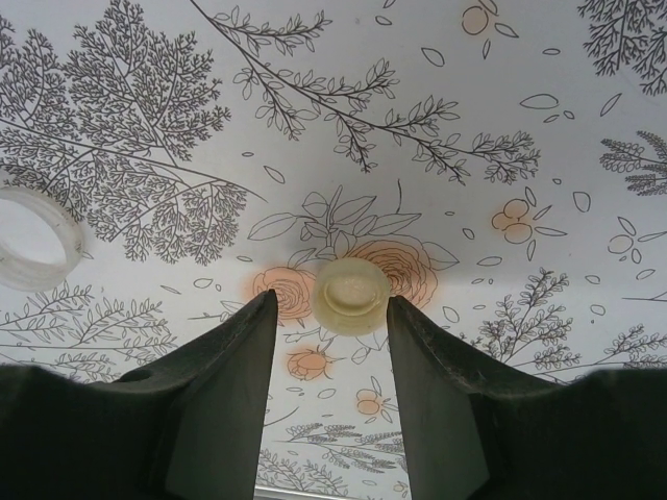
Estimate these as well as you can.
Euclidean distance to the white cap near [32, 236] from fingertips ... 12.0cm
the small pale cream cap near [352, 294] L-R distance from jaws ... 0.8cm to the right
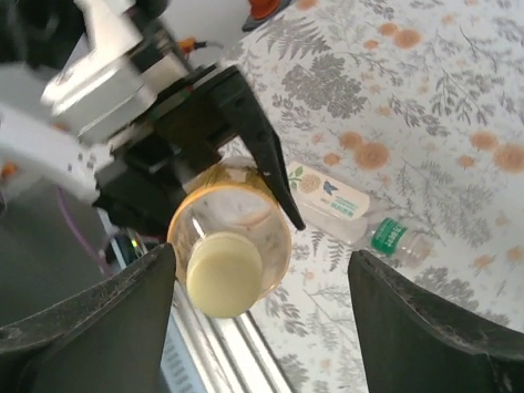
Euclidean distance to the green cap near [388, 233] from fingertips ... 37.6cm
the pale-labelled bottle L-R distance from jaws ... 8.4cm to the right
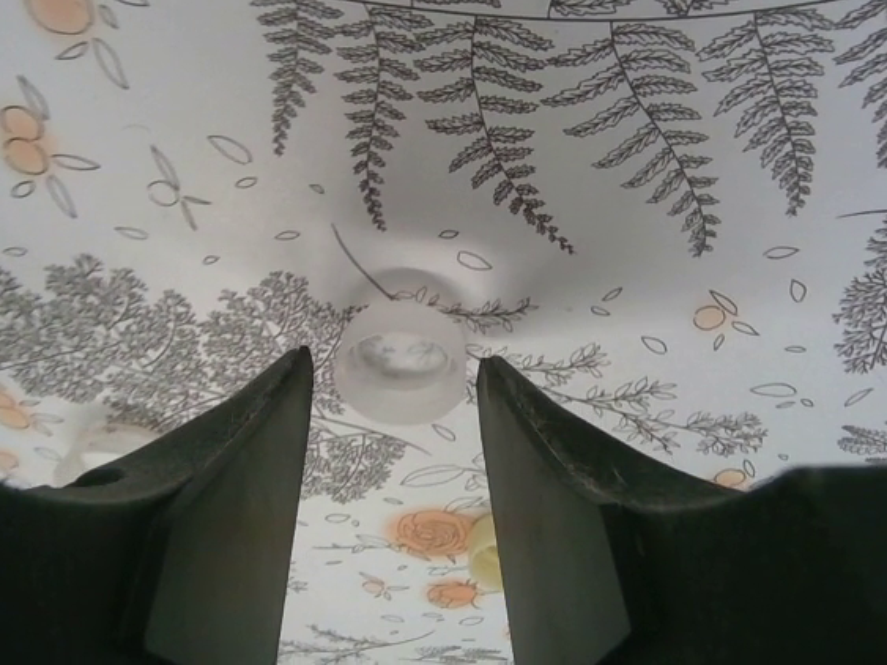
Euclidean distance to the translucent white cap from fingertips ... 1.3cm
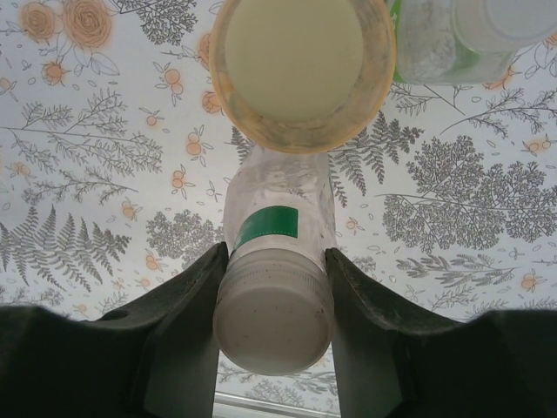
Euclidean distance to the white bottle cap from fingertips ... 4.3cm
